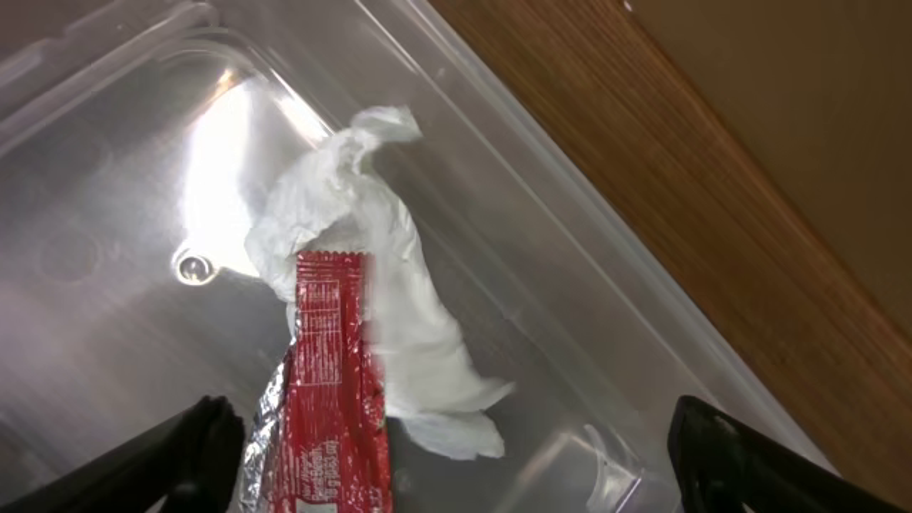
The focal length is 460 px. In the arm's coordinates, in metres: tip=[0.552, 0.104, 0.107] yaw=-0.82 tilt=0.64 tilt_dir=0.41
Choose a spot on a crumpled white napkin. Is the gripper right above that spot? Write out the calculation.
Crumpled white napkin: at (379, 271)
Where the gripper would land: (401, 378)
Gap right in the image ~ -0.009 m
Gap up in the image ~ 0.039 m
Image right, in the arm's axes = (cos(yaw), sin(yaw)) = (cos(-0.82), sin(-0.82)) = (0.682, -0.731)
Image up, in the arm's axes = (-sin(yaw), cos(yaw)) = (0.731, 0.682)
Move = gap right * image right + gap up * image up = -0.009 * (0.682, -0.731) + 0.039 * (0.731, 0.682) = (0.022, 0.033) m
Target = tip + move = (0.552, 0.104) + (0.022, 0.033) = (0.574, 0.137) m
Length of the move = sqrt(0.022**2 + 0.033**2) = 0.040 m
Lined up (within 0.02 m)? 0.040 >= 0.02, so no
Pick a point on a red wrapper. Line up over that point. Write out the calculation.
Red wrapper: at (339, 385)
Where the gripper would land: (401, 378)
Gap right in the image ~ -0.022 m
Gap up in the image ~ -0.003 m
Image right, in the arm's axes = (cos(yaw), sin(yaw)) = (cos(-0.82), sin(-0.82)) = (0.682, -0.731)
Image up, in the arm's axes = (-sin(yaw), cos(yaw)) = (0.731, 0.682)
Move = gap right * image right + gap up * image up = -0.022 * (0.682, -0.731) + (-0.003) * (0.731, 0.682) = (-0.017, 0.014) m
Target = tip + move = (0.552, 0.104) + (-0.017, 0.014) = (0.535, 0.118) m
Length of the move = sqrt((-0.017)**2 + 0.014**2) = 0.022 m
Lined up to begin with (within 0.02 m)? 0.022 >= 0.02, so no
